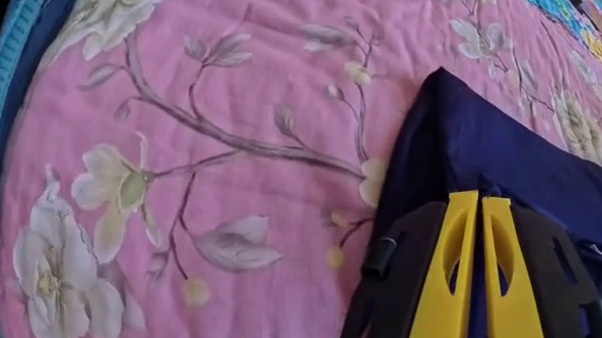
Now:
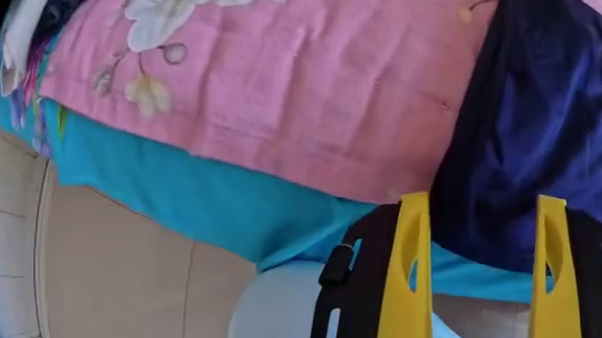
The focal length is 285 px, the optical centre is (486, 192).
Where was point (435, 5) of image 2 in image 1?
[295, 268]
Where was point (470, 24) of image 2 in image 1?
[342, 275]
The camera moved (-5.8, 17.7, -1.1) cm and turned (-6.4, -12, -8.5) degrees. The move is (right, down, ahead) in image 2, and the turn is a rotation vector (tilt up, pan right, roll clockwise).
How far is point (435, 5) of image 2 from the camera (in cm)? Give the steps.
In image 1: (295, 268)
Lens distortion: too large to triangulate
Estimated depth ≈ 21.5 cm
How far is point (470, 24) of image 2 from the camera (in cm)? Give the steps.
In image 1: (342, 275)
Lens distortion: too large to triangulate
Estimated depth ≈ 23.2 cm
